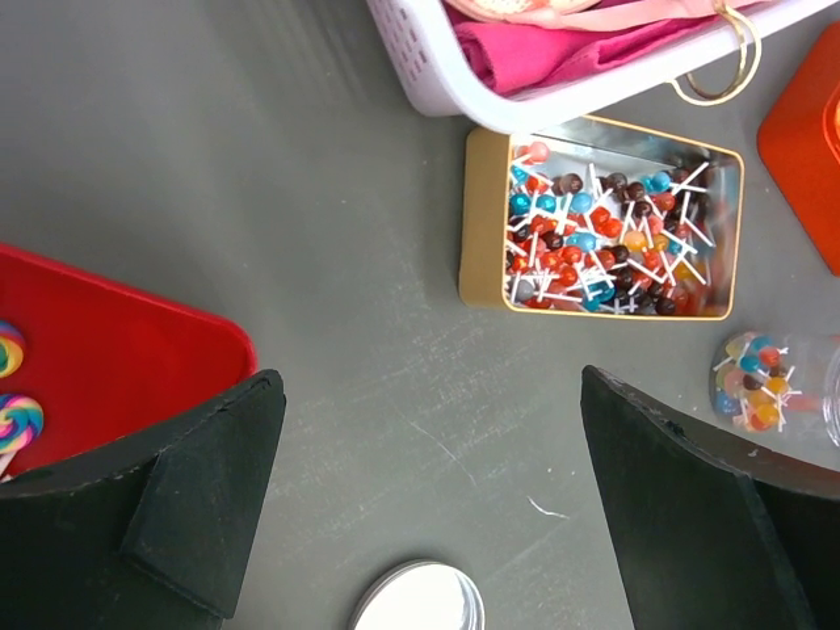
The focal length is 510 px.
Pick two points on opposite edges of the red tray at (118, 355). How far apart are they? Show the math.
Physical span ≈ 10.6 cm
Edges: (8, 359), (256, 359)
Span in the image = 256 − 8 = 248 px
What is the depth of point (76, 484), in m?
0.068
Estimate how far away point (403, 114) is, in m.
0.305
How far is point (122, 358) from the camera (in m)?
0.243
